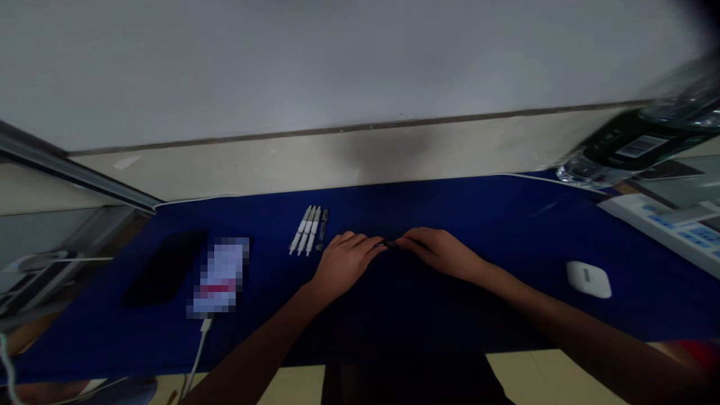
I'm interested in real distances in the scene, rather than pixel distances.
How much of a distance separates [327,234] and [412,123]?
32.6 cm

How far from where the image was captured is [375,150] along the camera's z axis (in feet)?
1.162

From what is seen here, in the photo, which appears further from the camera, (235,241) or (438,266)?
(235,241)

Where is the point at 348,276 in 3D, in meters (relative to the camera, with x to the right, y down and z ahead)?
(-0.027, 0.142, 0.248)

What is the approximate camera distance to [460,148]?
1.225ft

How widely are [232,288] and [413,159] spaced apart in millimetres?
453

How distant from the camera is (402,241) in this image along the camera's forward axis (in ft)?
0.942

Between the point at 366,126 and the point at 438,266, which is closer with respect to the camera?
the point at 438,266

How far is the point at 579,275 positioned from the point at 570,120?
0.365 meters

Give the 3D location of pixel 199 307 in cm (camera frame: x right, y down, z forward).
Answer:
(-26.7, 22.4, 27.9)

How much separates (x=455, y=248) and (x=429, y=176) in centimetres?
25.5

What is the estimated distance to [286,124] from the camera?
0.312 m

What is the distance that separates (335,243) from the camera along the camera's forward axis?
28.8cm

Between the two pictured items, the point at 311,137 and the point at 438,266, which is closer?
the point at 438,266

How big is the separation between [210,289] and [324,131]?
1.289ft

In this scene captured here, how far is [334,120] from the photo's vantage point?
310mm

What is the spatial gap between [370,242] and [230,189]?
38.7 centimetres

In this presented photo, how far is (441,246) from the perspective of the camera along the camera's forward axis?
25.2 cm

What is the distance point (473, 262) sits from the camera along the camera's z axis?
237 millimetres

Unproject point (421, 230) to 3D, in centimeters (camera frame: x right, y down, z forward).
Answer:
(8.7, 6.5, 28.6)

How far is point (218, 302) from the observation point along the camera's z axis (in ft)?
0.923
